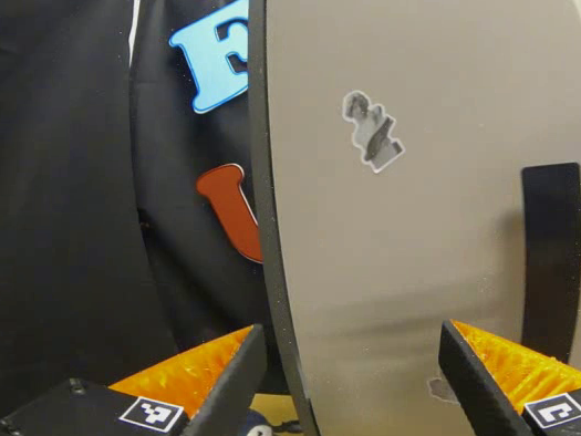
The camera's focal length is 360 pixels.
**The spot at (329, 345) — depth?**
It's about 306 mm away.

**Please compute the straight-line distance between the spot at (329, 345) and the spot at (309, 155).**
Roughly 191 mm in a straight line.

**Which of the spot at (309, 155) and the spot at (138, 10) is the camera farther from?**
The spot at (138, 10) is deeper.

